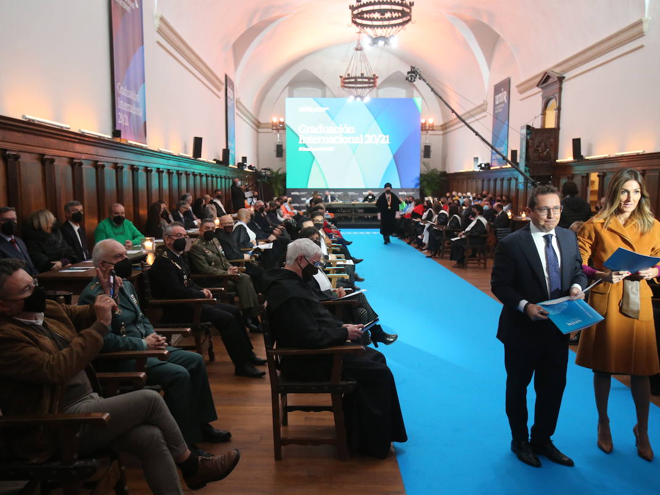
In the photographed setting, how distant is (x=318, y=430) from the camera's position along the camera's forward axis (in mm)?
3338

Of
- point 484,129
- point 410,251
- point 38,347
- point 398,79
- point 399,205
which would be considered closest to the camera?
point 38,347

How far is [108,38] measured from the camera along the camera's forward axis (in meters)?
7.34

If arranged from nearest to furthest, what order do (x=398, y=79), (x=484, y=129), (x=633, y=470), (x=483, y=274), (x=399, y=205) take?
(x=633, y=470) < (x=483, y=274) < (x=399, y=205) < (x=484, y=129) < (x=398, y=79)

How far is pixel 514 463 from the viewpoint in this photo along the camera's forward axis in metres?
2.94

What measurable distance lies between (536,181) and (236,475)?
1190 centimetres

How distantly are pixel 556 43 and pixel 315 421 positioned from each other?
39.7 feet

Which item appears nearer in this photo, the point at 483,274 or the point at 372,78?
the point at 483,274

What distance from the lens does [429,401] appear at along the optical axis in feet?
12.5

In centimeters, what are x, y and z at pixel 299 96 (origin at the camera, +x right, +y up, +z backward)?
(-136, 666, -2445)

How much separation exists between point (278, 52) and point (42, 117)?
16.0m

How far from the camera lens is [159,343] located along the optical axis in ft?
9.48

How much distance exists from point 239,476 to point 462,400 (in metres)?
1.73

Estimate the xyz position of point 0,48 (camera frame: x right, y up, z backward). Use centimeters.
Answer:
(-286, 173, -478)

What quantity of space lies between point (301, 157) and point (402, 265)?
12.9m

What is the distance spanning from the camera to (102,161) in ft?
23.3

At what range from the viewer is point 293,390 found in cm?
294

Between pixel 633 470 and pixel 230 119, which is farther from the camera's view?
pixel 230 119

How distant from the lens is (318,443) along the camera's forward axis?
2952 mm

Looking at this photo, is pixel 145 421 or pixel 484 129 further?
pixel 484 129

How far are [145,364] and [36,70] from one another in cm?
406

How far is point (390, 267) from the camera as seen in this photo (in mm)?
10152

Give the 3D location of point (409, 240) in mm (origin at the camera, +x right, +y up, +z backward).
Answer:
(2142, 186, -14915)
